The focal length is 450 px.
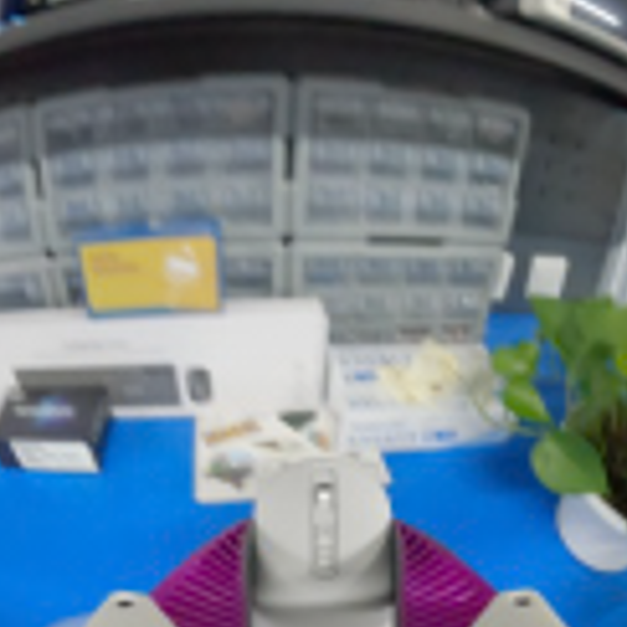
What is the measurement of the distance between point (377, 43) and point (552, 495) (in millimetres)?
620

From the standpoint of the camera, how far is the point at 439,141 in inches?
18.45

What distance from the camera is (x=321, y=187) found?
0.48 meters

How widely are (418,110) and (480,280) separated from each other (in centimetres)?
24.2

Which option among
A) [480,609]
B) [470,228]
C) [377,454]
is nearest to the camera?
[480,609]

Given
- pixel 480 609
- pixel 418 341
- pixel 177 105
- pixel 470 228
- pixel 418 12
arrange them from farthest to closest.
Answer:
pixel 418 341, pixel 470 228, pixel 177 105, pixel 418 12, pixel 480 609

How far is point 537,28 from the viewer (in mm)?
301

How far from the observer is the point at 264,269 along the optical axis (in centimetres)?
52.1

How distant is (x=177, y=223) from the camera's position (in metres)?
0.44

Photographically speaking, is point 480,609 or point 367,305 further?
point 367,305

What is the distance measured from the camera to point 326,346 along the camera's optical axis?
1.844 ft

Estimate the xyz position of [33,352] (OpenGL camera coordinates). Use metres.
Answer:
(-0.332, -0.039, -0.458)

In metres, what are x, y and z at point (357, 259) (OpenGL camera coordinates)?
(0.052, 0.065, -0.536)

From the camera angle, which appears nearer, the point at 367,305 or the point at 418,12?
the point at 418,12

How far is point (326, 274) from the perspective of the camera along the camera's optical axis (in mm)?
540

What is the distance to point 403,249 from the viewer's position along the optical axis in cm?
53.8

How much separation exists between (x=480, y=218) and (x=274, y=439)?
367 millimetres

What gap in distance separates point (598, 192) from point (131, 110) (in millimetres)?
763

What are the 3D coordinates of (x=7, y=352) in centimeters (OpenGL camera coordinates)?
(-37.1, -3.8, -45.2)

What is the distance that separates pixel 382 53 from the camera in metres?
0.55

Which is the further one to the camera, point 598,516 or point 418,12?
point 598,516

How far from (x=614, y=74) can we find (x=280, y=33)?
0.41 m

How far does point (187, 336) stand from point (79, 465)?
0.629 ft
